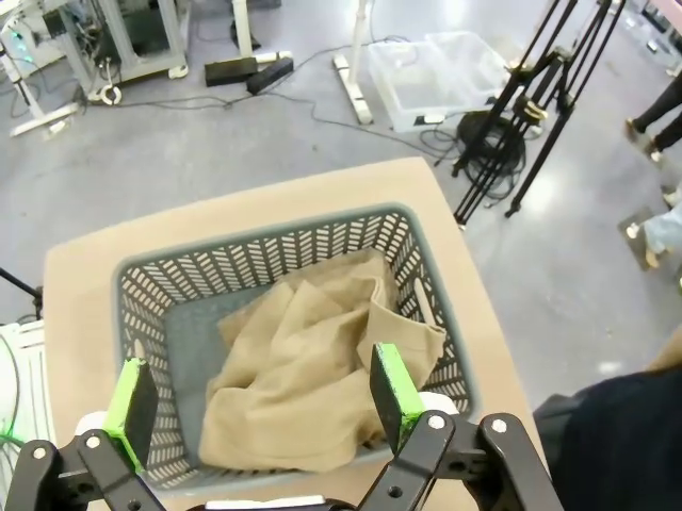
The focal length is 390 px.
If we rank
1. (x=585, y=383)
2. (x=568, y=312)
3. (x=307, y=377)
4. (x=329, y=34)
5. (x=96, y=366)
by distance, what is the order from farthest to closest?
(x=329, y=34) > (x=568, y=312) > (x=585, y=383) > (x=96, y=366) > (x=307, y=377)

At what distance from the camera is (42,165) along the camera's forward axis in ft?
5.019

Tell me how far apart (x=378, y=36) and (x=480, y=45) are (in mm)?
605

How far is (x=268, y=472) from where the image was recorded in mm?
294

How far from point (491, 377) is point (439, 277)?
7.31 inches

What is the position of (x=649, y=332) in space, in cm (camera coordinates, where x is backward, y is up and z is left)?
(-138.8, -32.2, -144.6)

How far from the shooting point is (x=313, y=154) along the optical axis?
1637 millimetres

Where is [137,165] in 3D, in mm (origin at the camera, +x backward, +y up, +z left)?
(-1548, 445, 917)

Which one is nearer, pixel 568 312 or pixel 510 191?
pixel 568 312

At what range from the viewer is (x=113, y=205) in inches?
57.57

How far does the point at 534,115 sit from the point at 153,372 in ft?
3.480

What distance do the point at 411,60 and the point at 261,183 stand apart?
1.095m

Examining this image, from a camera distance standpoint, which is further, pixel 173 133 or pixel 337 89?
pixel 337 89

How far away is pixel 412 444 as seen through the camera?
3.31 inches

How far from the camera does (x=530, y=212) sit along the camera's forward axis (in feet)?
5.250

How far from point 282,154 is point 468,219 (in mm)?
838

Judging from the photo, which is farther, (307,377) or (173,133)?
(173,133)

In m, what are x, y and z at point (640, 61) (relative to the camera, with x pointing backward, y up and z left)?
(-2.367, 1.829, -2.700)

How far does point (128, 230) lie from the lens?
1.593 ft

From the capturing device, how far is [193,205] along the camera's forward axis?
51.0 cm

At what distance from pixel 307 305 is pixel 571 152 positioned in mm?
2009

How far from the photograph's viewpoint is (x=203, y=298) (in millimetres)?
450

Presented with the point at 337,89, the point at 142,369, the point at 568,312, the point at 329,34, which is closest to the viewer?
the point at 142,369
